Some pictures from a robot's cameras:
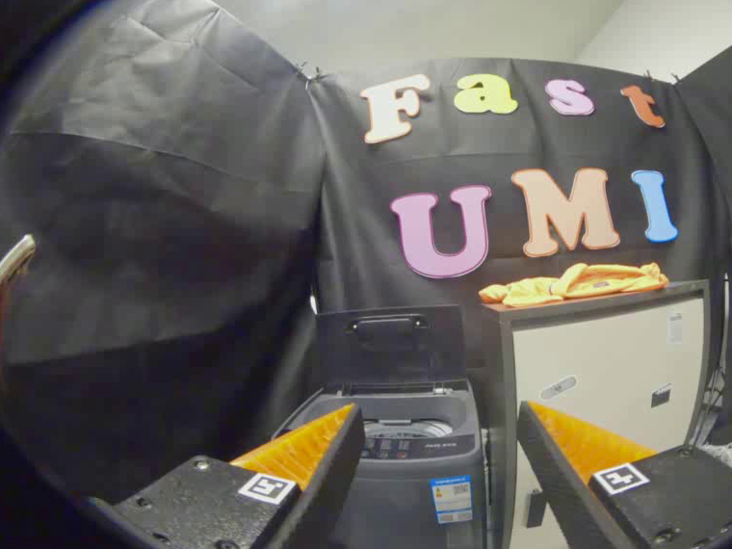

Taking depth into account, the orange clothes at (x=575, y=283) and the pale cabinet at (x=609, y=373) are eighteen centimetres apart.
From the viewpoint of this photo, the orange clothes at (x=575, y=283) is forty-three centimetres away.
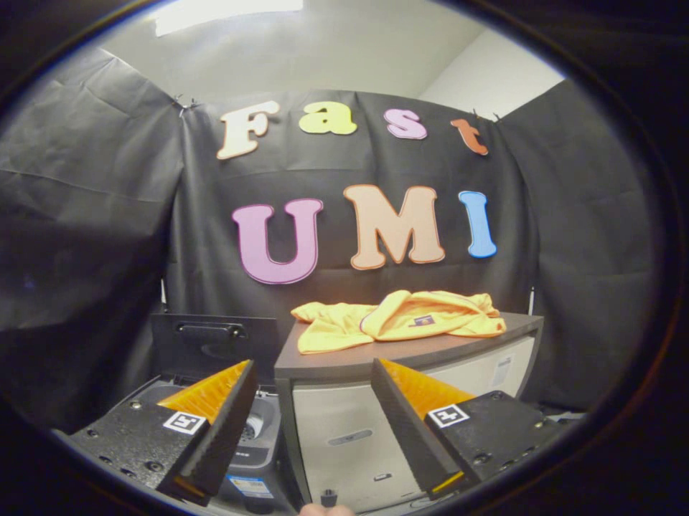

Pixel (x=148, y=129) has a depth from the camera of forty-six centimetres.
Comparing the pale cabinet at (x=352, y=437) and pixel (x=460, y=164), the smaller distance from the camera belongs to the pale cabinet at (x=352, y=437).
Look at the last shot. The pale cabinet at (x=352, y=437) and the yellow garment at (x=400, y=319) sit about nineteen centimetres from each other.
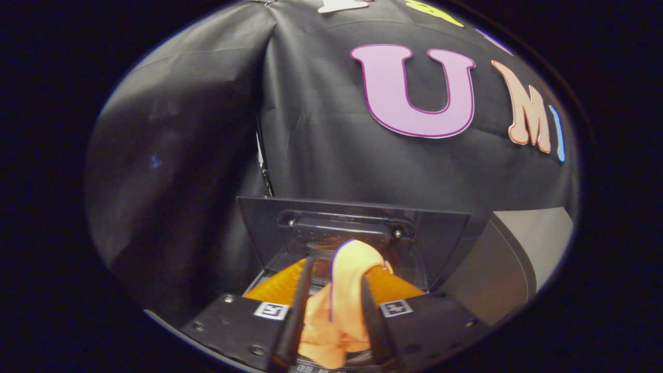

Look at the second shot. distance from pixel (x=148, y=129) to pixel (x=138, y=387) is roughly ninety-six centimetres
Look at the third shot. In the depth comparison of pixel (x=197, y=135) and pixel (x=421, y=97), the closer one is pixel (x=197, y=135).
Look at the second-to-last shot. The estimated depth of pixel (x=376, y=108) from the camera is eighty-one centimetres.
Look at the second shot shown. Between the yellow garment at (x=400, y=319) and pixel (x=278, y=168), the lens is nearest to the yellow garment at (x=400, y=319).
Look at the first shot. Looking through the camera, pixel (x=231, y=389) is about sixty centimetres away.
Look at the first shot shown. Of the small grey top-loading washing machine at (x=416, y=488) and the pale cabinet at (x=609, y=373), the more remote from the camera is the small grey top-loading washing machine.
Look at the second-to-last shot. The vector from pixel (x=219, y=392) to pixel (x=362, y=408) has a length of eighteen centimetres.
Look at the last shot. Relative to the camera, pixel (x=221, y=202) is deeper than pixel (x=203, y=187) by five centimetres.
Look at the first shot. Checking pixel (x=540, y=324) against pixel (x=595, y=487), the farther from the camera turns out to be pixel (x=540, y=324).
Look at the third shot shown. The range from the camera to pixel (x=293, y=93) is thirty-three centimetres.
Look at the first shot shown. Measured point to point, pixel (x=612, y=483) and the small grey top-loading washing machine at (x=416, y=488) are fifty centimetres apart.
